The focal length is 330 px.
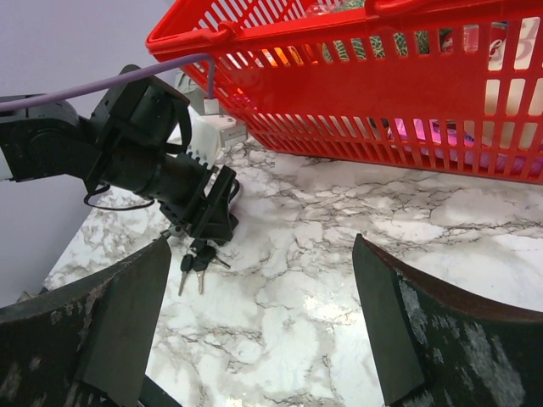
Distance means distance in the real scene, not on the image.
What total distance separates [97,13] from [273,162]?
0.54 meters

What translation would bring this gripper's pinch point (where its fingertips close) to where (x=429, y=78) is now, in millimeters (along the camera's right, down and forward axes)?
(130, -120, 113)

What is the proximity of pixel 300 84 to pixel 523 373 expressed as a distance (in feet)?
1.06

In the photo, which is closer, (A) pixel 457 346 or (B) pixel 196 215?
(A) pixel 457 346

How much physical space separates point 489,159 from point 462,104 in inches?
3.48

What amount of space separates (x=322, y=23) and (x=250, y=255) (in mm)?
310

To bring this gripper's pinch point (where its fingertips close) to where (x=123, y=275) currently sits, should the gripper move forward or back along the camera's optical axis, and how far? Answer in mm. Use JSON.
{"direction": "back", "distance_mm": 44}

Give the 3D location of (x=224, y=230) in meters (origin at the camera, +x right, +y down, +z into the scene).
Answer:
(-0.070, 0.035, 0.473)

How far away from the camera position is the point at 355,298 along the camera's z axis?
0.37 m

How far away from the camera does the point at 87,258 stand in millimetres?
653

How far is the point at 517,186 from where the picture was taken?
346 mm

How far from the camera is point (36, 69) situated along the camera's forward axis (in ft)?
2.10

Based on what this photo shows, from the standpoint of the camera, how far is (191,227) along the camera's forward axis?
0.42 meters

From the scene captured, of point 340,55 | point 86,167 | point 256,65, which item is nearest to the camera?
point 340,55

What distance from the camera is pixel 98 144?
31.4 cm

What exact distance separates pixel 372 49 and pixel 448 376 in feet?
0.82

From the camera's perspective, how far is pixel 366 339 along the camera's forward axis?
0.34m

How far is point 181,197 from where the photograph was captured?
0.41 meters

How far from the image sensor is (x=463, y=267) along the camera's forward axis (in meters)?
0.33

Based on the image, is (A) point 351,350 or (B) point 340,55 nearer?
(B) point 340,55

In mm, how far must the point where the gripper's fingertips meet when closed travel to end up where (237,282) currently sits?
320

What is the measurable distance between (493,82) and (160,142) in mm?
301

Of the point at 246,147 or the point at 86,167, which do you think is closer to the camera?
the point at 86,167

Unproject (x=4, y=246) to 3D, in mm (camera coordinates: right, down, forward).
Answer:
(-533, 81, 651)

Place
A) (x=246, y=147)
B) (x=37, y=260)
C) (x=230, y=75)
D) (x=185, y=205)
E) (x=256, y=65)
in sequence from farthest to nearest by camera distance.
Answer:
(x=37, y=260) → (x=246, y=147) → (x=185, y=205) → (x=230, y=75) → (x=256, y=65)

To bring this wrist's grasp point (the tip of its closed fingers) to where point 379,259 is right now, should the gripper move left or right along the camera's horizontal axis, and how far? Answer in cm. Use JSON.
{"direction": "right", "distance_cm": 4.3}

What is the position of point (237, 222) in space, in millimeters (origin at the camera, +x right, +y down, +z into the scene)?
(-54, 26, 506)
